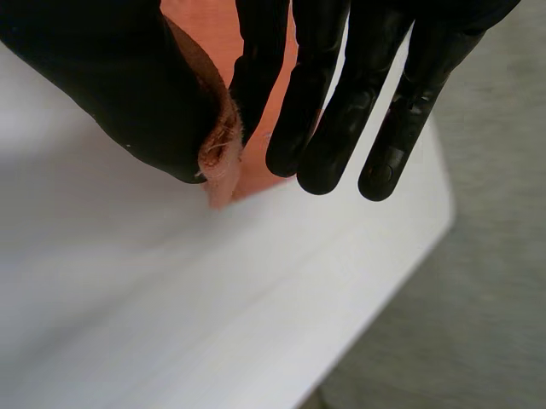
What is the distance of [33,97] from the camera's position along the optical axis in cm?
22.4

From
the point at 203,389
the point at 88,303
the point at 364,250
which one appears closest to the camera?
the point at 88,303

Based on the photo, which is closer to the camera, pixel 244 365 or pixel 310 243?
pixel 244 365

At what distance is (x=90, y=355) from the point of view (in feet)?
0.765

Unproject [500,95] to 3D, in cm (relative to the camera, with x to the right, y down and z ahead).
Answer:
(40.9, -19.0, 59.1)

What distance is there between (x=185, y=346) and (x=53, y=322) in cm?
10.2

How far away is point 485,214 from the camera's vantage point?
67.5cm

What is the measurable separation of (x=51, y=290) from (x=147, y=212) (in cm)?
8.3

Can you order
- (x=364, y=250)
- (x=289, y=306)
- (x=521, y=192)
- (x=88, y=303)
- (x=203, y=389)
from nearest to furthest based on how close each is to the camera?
1. (x=88, y=303)
2. (x=203, y=389)
3. (x=289, y=306)
4. (x=364, y=250)
5. (x=521, y=192)

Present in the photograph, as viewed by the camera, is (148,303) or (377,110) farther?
(377,110)

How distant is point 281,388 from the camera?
34.2 cm

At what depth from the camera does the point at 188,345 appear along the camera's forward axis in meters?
0.281

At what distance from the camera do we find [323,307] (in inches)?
15.47

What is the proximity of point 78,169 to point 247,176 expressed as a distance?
150mm

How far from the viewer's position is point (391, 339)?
0.970 metres

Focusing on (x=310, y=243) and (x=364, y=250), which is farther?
(x=364, y=250)

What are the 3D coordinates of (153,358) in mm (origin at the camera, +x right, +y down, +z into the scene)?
(-91, 123, 261)

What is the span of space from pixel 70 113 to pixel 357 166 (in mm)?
350

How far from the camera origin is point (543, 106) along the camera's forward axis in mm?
557

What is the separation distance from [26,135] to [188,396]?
23.4 cm

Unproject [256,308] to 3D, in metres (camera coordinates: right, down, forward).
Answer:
(-0.013, 0.104, 0.329)

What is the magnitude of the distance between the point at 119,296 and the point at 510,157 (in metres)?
0.680

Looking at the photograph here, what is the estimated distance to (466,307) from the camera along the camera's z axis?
0.772 m
